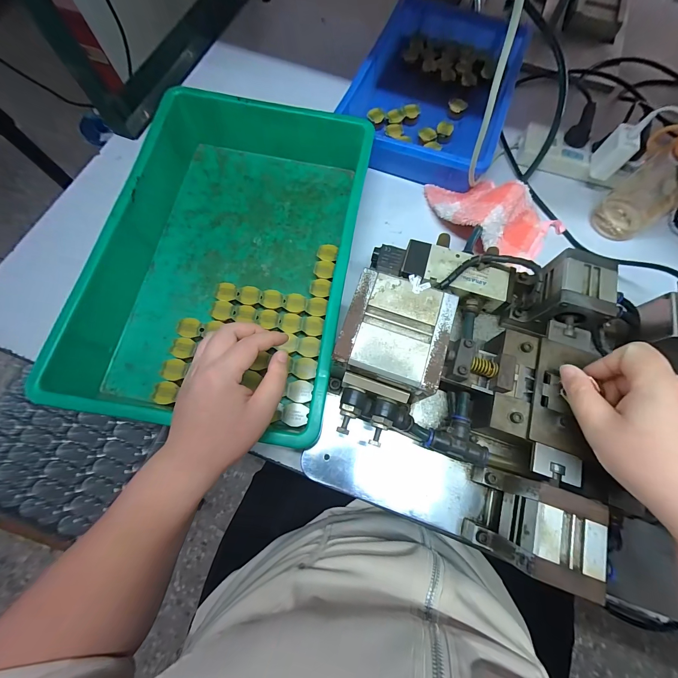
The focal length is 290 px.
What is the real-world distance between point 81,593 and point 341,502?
0.870ft

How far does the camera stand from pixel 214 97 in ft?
1.321

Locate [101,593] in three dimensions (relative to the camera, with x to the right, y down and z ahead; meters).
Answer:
(-0.175, 0.187, 0.215)

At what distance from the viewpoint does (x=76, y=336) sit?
1.001ft

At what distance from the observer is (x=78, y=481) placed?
492 millimetres

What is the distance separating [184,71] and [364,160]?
461mm

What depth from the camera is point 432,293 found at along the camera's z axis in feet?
0.869

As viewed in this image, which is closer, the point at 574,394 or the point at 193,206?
the point at 574,394

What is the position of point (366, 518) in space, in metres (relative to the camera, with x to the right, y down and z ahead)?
(0.033, 0.217, 0.353)

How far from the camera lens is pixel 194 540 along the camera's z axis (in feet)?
2.905

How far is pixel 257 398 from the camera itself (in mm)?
249

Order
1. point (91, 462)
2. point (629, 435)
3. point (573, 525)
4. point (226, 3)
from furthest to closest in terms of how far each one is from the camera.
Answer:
point (226, 3), point (91, 462), point (573, 525), point (629, 435)

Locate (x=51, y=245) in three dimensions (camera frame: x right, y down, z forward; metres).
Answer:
(-0.471, -0.153, 0.479)

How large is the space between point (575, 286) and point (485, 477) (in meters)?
0.205

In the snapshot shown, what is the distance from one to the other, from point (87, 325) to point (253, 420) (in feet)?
0.755

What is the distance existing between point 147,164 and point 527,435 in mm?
538

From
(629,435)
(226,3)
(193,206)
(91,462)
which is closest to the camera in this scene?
(629,435)

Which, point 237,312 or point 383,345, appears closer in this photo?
point 383,345

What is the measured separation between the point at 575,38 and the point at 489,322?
67.8 cm

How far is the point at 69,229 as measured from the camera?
0.513 meters

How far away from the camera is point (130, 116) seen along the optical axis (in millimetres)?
505

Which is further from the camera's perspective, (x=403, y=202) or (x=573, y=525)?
(x=403, y=202)

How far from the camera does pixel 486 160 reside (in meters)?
0.413
